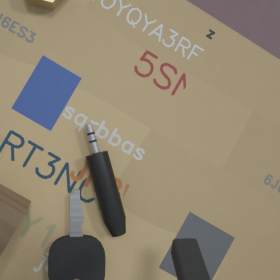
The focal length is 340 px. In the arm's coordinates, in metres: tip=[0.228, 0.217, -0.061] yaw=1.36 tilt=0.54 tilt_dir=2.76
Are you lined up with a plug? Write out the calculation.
Plug: pixel (105, 186)
Spot straight below the gripper: (65, 222)
Gap right in the image ≈ 0.017 m
Gap up in the image ≈ 0.017 m
Image right, in the arm's axes = (cos(yaw), sin(yaw)) = (cos(1.36), sin(1.36)) = (0.209, 0.978)
Image up, in the arm's axes = (-sin(yaw), cos(yaw)) = (-0.978, 0.209)
Move = gap right × image right + gap up × image up = 0.017 × (0.209, 0.978) + 0.017 × (-0.978, 0.209) = (-0.013, 0.020) m
Target = tip + move = (0.228, 0.217) + (-0.013, 0.020) = (0.215, 0.237) m
Length of the move = √((-0.013)² + 0.020²) = 0.024 m
Lined up (within 0.02 m)? 0.024 ≥ 0.02, so no
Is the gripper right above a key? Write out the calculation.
Key: pixel (76, 250)
Spot straight below the gripper: (65, 222)
Gap right in the image ≈ 0.005 m
Gap up in the image ≈ -0.012 m
Image right, in the arm's axes = (cos(yaw), sin(yaw)) = (cos(1.36), sin(1.36)) = (0.209, 0.978)
Image up, in the arm's axes = (-sin(yaw), cos(yaw)) = (-0.978, 0.209)
Move = gap right × image right + gap up × image up = 0.005 × (0.209, 0.978) + (-0.012) × (-0.978, 0.209) = (0.013, 0.002) m
Target = tip + move = (0.228, 0.217) + (0.013, 0.002) = (0.241, 0.219) m
Length of the move = √(0.013² + 0.002²) = 0.013 m
Lined up (within 0.02 m)? 0.013 < 0.02, so yes
